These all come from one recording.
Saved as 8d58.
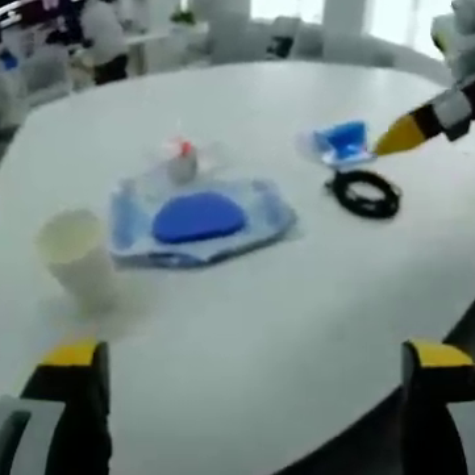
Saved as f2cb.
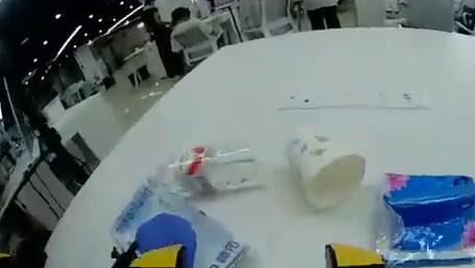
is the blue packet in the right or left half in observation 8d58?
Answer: right
